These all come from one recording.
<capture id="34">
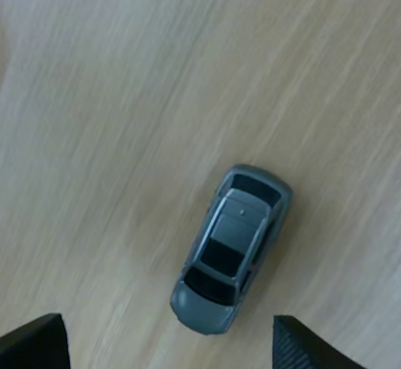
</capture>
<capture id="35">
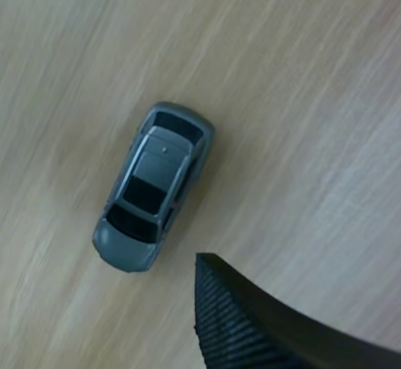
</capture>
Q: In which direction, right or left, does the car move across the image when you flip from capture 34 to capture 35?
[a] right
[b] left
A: [b]
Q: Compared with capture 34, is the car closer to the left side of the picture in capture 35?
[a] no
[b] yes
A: [b]
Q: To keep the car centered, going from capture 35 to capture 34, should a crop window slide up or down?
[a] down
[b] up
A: [a]
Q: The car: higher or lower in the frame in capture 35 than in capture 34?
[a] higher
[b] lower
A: [a]
